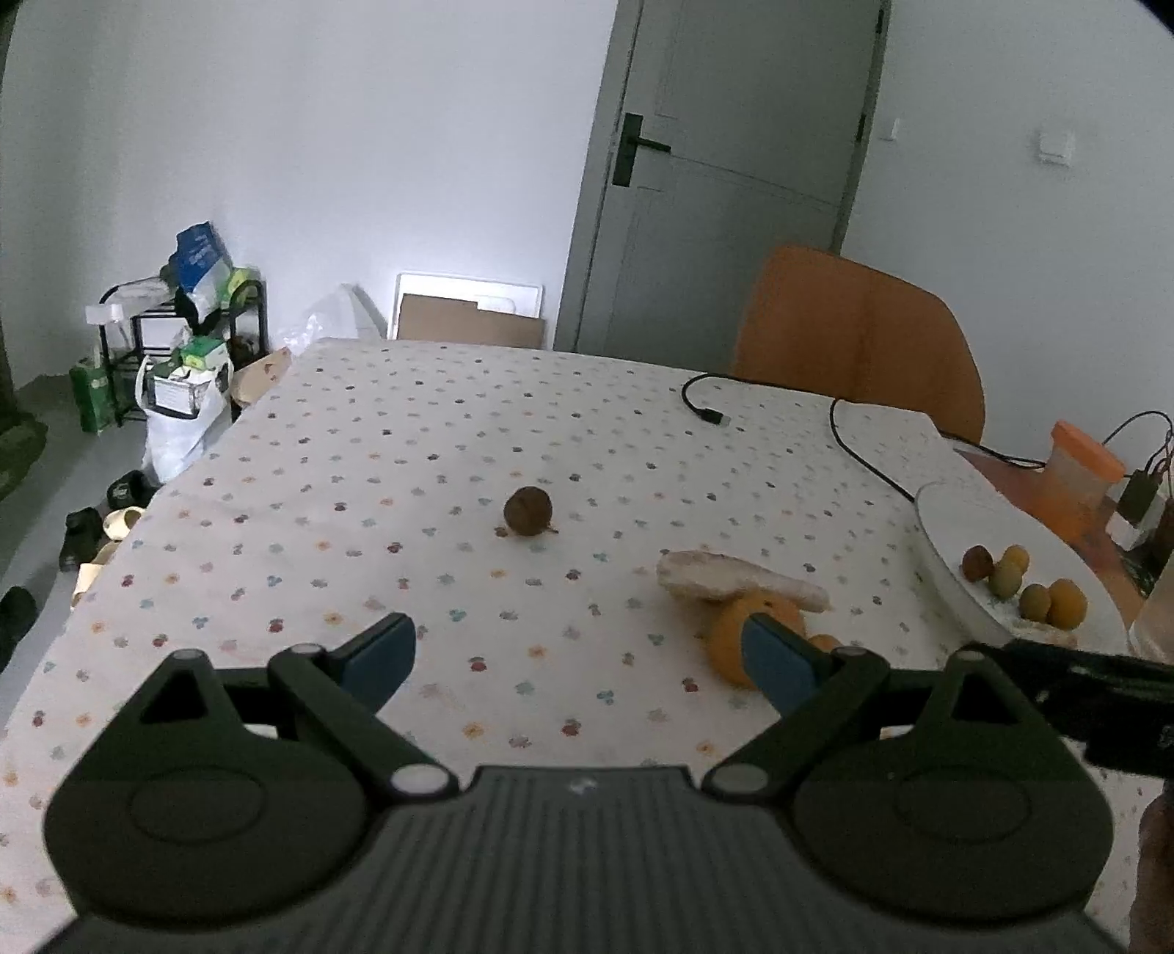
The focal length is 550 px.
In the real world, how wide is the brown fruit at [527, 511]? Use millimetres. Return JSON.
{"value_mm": 24}

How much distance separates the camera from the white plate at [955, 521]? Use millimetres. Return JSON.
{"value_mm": 338}

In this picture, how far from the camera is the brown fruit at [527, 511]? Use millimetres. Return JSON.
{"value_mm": 273}

